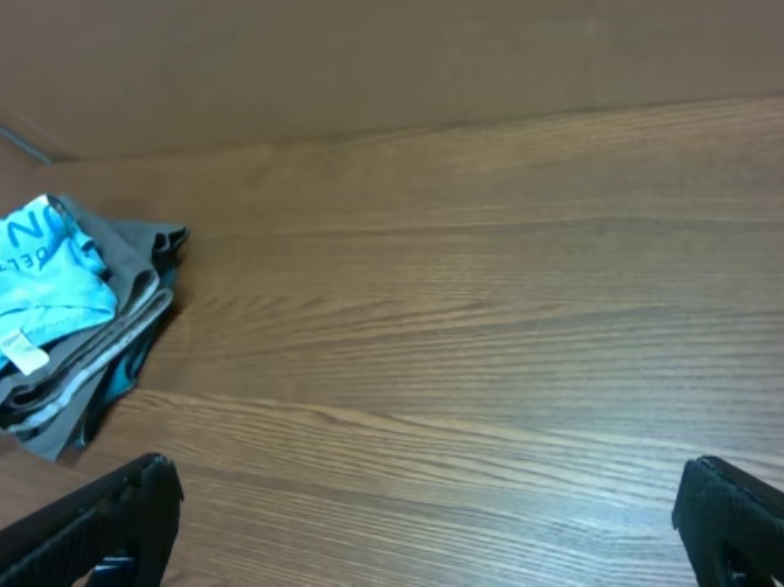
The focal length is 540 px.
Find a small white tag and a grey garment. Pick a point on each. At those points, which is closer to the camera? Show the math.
Small white tag: at (15, 347), depth ≈ 55.1 cm
Grey garment: at (129, 239), depth ≈ 64.9 cm
Comparison: 55.1 < 64.9
Closer to the camera: small white tag
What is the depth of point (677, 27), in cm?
51.0
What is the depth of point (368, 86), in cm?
63.9
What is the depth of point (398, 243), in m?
0.601
